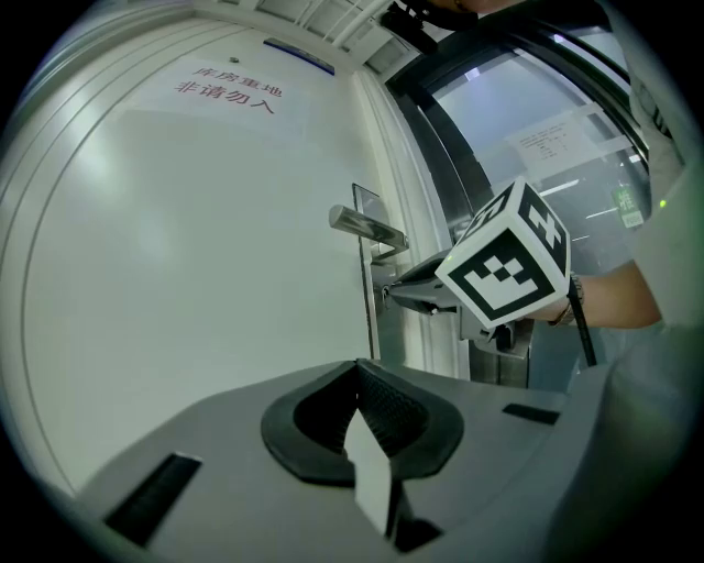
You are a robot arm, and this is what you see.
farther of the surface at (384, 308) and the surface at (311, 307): surface at (384, 308)
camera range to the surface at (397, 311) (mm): 262
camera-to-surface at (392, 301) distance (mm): 256
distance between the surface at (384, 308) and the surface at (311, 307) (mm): 113
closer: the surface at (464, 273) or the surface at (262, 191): surface at (464, 273)
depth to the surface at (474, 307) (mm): 101
